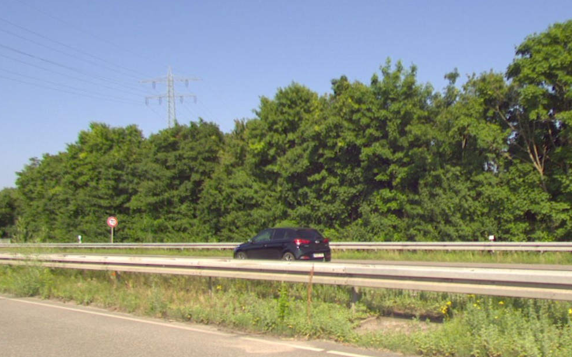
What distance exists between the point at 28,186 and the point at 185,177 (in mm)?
26882

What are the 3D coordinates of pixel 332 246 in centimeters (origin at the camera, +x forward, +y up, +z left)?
(1818, -208, -146)

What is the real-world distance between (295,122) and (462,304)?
2661 centimetres

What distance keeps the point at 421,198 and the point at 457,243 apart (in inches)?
108

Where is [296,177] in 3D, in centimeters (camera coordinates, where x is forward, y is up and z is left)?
(3467, 0, -68)

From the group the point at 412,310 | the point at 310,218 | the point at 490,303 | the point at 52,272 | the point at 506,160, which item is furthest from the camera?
the point at 310,218

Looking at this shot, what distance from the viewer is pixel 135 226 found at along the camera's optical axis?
45.1 meters

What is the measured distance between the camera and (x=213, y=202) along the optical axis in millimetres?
40092

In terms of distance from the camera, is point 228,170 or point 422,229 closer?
point 422,229

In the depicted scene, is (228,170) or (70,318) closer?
(70,318)

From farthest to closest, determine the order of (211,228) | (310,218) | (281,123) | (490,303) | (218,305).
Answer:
(211,228)
(281,123)
(310,218)
(218,305)
(490,303)

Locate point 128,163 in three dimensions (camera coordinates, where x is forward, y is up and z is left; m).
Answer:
(49.00, 1.06, 12.60)

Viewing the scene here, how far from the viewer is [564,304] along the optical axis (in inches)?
303

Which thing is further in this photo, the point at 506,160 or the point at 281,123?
the point at 281,123

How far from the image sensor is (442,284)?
7746 millimetres

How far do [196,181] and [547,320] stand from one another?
36.0m

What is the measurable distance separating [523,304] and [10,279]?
15.4m

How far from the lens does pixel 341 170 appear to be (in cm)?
3174

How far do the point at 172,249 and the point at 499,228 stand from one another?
21400mm

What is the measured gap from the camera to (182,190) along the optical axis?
43405 mm

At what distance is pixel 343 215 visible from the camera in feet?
105

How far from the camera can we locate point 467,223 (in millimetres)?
26806

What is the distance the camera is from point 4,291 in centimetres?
1694
